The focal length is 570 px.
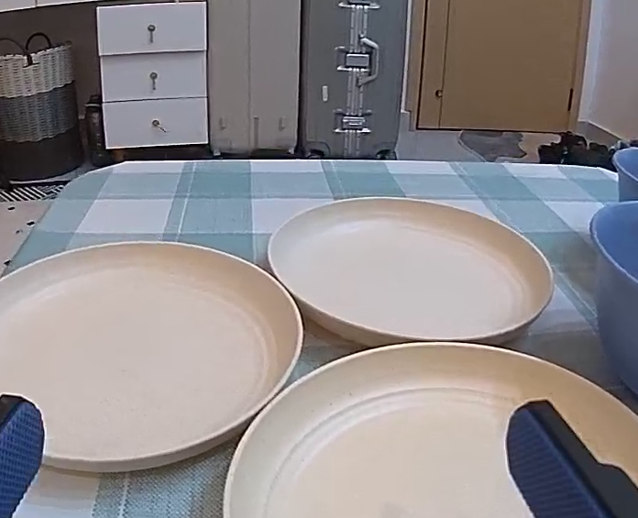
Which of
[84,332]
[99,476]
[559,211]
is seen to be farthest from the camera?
[559,211]

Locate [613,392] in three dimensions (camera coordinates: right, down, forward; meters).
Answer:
(0.209, 0.095, 0.349)

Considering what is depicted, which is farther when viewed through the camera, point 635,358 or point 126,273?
point 126,273

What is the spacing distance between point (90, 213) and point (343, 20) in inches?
70.58

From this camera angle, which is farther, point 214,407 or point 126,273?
point 126,273

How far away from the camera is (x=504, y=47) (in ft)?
9.406

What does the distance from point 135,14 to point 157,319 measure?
6.254 ft

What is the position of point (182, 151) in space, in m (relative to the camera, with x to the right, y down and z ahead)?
(-0.565, -0.448, 2.261)

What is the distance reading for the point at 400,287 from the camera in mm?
462

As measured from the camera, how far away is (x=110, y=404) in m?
0.316

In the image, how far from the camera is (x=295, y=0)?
2.018 metres

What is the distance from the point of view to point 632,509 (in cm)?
7.3

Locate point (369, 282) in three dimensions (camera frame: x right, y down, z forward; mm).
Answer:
(42, 20, 466)

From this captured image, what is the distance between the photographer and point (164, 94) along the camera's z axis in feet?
6.915

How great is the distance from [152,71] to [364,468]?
208.1 cm

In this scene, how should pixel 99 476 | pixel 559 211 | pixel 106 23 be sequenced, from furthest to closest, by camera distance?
pixel 106 23
pixel 559 211
pixel 99 476

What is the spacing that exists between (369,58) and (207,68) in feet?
2.152

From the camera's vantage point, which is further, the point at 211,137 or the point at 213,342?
the point at 211,137

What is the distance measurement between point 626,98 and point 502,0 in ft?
2.906

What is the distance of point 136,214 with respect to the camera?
569 millimetres

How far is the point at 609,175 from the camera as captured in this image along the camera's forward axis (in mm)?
787

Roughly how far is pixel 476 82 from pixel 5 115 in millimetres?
2410

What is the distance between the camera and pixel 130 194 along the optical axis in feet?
2.031
